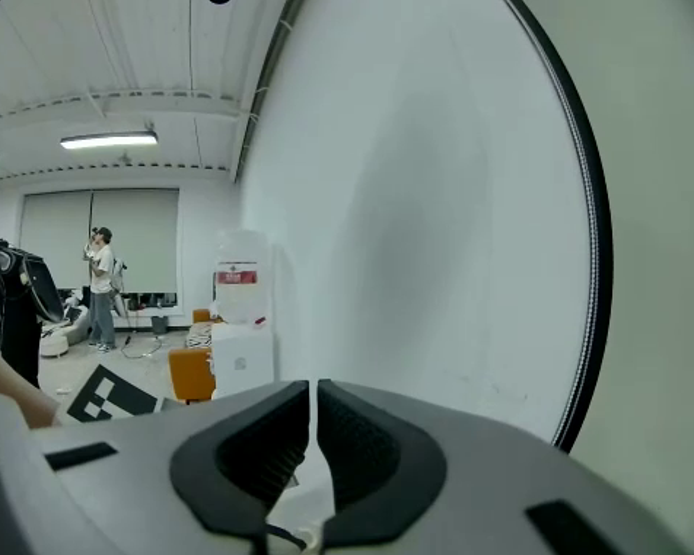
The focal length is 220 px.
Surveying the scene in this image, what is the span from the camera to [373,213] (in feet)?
1.345

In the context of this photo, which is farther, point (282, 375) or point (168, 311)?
point (168, 311)

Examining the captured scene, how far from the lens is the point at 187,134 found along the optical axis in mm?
2128

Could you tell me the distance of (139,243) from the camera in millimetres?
2858

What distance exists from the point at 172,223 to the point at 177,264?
0.754 metres

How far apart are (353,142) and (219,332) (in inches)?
36.91

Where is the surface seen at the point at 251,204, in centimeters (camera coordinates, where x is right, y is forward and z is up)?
(-91.1, 194.6, 71.6)

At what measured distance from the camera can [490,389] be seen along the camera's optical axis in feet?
0.729

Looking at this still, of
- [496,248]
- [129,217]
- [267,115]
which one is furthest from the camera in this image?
[129,217]

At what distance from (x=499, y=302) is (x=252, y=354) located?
0.969m

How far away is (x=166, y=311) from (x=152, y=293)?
0.435 meters

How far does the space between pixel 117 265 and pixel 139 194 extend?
4.923ft

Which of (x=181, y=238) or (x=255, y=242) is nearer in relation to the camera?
(x=255, y=242)

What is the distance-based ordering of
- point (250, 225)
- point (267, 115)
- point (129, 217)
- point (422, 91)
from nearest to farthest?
point (422, 91) < point (267, 115) < point (250, 225) < point (129, 217)

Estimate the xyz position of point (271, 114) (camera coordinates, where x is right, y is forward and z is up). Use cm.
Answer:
(-49.7, 129.2, 116.9)

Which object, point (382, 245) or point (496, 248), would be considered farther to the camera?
point (382, 245)

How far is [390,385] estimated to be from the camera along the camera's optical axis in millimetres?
371

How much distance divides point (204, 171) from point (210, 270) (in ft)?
5.975

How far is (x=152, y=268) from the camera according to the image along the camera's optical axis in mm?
3001

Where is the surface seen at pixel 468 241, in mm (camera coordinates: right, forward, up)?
(148, 255, 43)

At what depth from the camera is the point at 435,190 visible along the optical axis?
29.3 cm

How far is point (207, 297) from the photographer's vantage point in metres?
3.382

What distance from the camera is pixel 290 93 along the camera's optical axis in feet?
2.951
